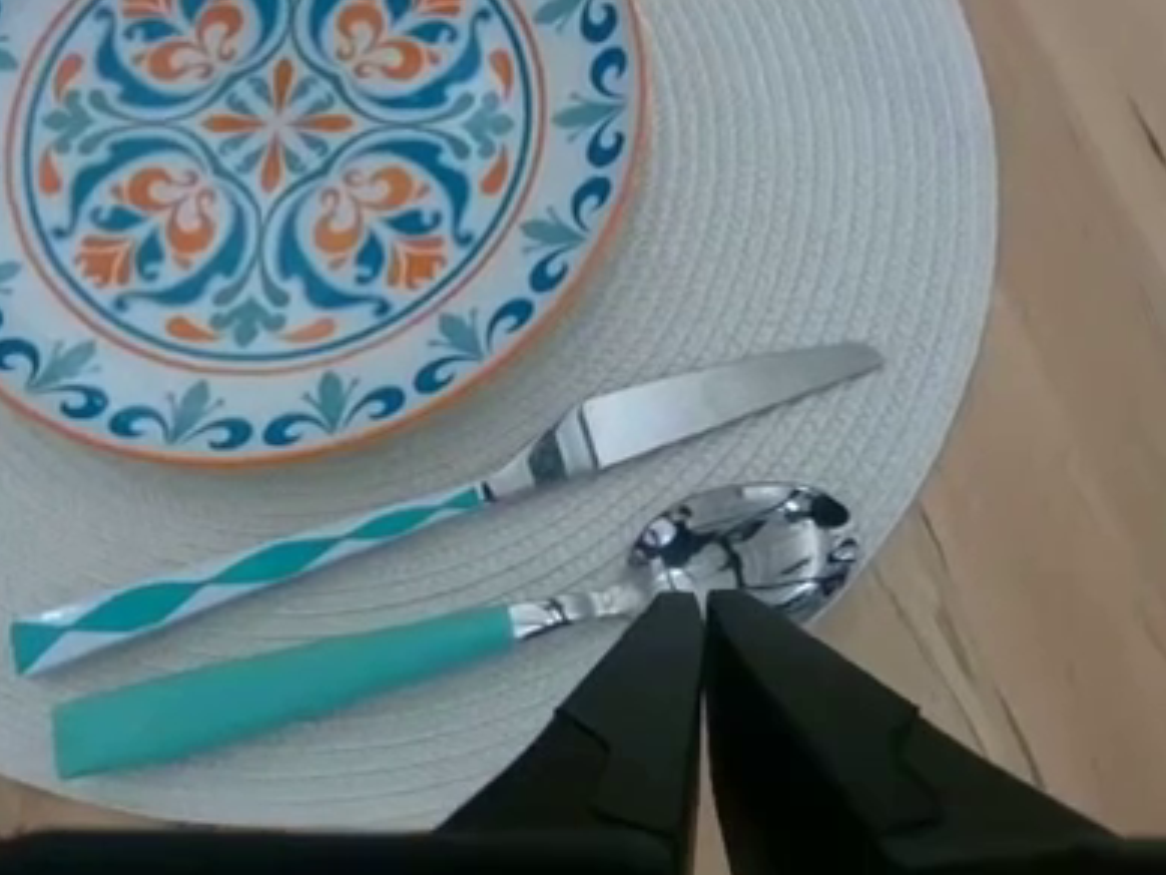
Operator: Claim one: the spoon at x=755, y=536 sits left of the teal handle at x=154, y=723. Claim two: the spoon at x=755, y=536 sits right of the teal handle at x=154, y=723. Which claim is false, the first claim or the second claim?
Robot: The first claim.
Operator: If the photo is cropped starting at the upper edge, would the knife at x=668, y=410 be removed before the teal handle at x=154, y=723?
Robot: Yes.
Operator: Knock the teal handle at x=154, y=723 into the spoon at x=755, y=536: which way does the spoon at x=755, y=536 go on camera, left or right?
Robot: Right.
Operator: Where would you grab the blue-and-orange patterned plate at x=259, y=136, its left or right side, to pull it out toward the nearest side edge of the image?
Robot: Left.
